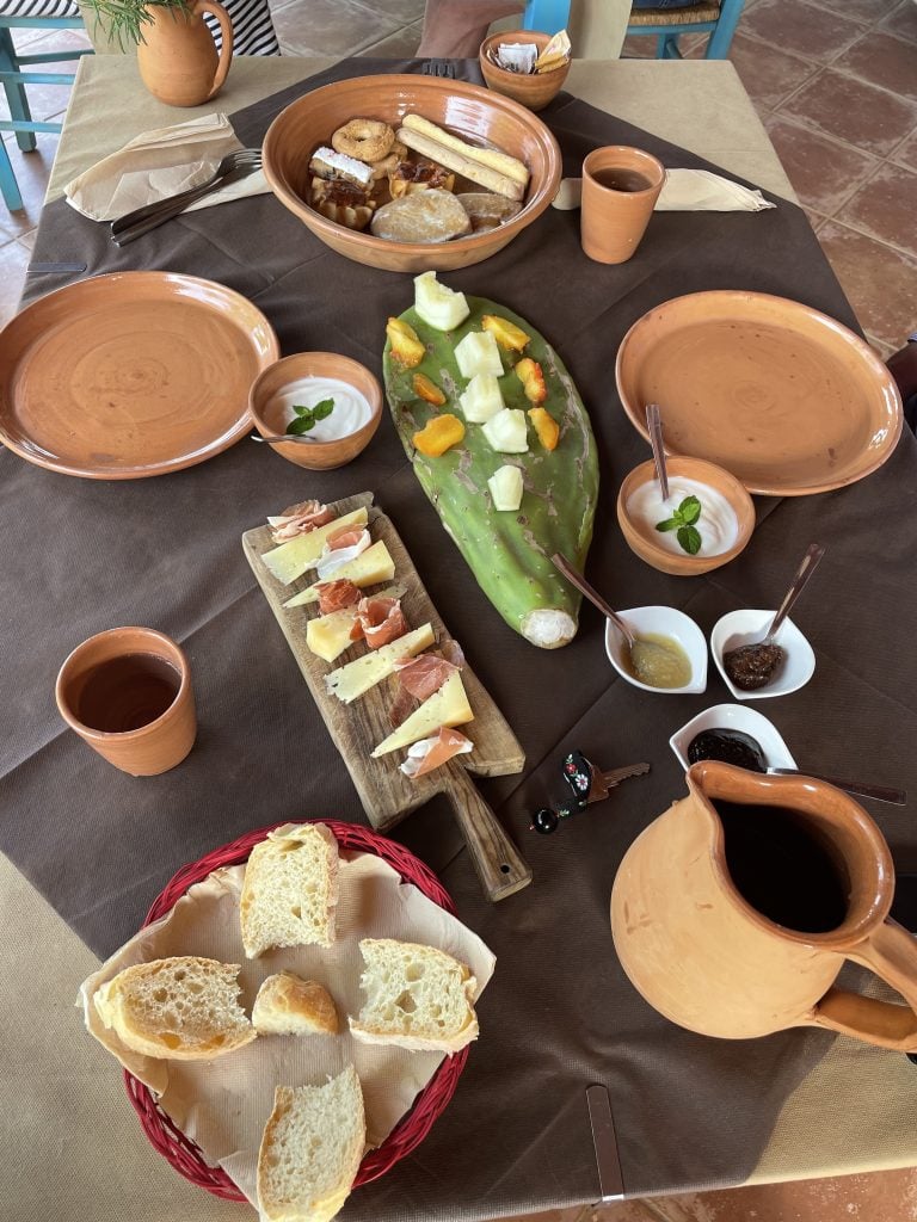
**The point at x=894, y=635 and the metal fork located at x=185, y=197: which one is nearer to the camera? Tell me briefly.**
The point at x=894, y=635 is closest.

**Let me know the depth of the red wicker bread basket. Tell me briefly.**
The camera is 64.8 centimeters from the red wicker bread basket.

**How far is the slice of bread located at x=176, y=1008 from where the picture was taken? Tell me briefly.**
Estimated at 65.0 centimeters.

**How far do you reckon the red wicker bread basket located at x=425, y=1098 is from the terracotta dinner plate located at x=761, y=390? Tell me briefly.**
About 67.2 centimeters, straight-line.

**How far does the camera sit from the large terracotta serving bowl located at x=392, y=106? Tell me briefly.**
Somewhere near 113.5 centimeters.

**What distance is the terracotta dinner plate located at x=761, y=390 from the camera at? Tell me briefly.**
It's about 98.0 centimeters away.

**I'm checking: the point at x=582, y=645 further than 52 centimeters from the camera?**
Yes

